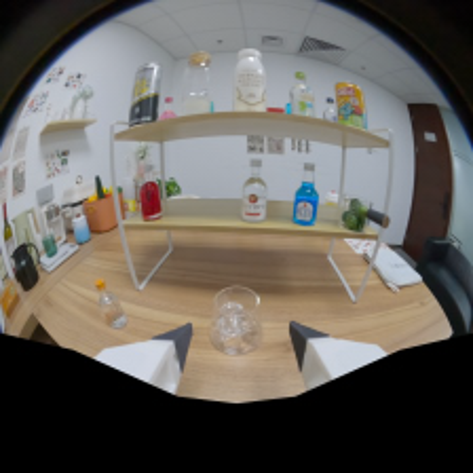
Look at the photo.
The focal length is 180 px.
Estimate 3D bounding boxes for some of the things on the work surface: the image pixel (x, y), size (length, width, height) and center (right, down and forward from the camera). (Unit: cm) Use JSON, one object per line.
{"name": "clear glass cup", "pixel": [235, 328], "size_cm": [7.8, 7.6, 7.1], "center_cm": [-0.3, 13.1, 25.6]}

